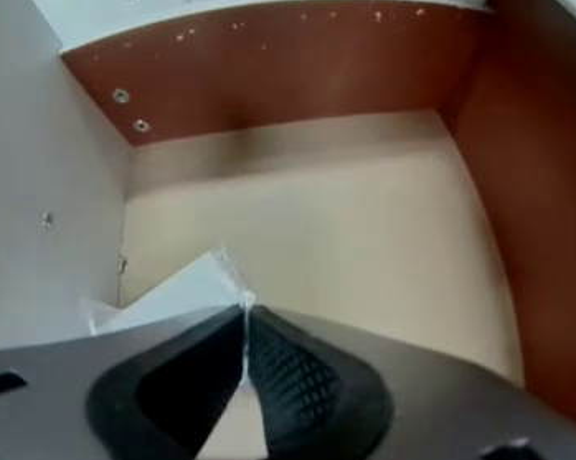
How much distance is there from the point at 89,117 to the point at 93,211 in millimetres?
63

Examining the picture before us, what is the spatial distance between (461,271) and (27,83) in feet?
0.935

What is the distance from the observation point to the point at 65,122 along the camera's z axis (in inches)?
3.92

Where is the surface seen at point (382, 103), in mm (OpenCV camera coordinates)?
(78, -98, 178)

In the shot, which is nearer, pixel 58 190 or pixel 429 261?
pixel 58 190

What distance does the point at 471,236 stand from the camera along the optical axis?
0.170 m

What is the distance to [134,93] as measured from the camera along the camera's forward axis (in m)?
0.128

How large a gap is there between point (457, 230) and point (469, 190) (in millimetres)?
36

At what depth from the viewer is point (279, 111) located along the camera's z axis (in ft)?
0.566

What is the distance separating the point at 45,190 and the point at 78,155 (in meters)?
0.035

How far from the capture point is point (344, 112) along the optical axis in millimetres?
185

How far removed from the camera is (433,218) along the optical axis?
17.3 cm

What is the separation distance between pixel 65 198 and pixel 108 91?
0.251 feet

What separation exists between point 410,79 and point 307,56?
0.274 feet

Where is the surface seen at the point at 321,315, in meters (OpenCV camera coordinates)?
(0.021, 0.054, 0.158)

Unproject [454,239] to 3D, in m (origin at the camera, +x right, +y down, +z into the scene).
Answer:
(0.121, 0.011, 0.169)

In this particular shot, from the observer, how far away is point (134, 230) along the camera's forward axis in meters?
0.165

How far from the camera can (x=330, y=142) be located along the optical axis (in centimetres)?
18.4

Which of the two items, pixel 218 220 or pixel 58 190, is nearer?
pixel 58 190

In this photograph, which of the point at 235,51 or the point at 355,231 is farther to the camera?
the point at 355,231

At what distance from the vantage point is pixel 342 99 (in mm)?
170
